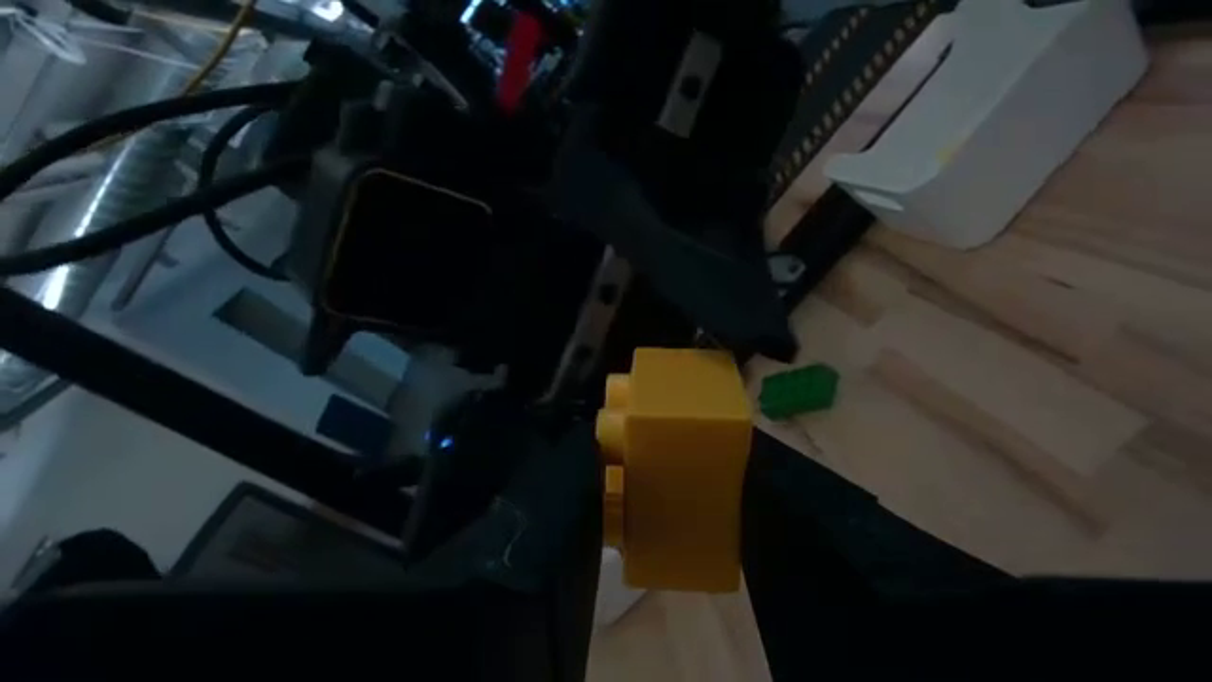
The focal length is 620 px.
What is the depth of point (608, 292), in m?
0.18
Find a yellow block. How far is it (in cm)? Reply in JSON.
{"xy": [675, 425], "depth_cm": 9.4}
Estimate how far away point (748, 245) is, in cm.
15.5
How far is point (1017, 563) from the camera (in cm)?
31.5
